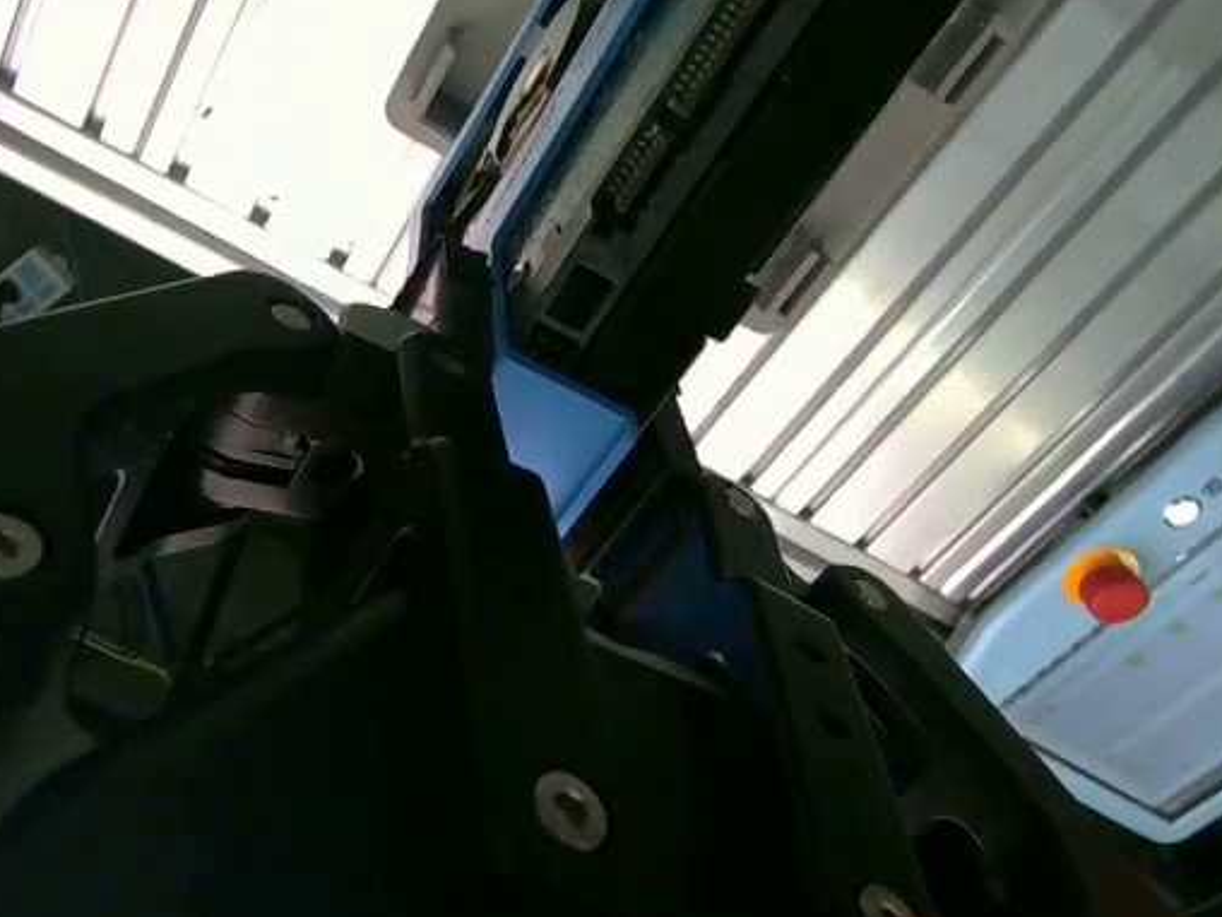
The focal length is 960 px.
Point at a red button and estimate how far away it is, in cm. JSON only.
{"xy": [1117, 593], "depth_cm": 46.8}
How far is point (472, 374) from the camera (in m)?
0.115
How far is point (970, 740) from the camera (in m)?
0.100
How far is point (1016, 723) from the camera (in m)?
0.541
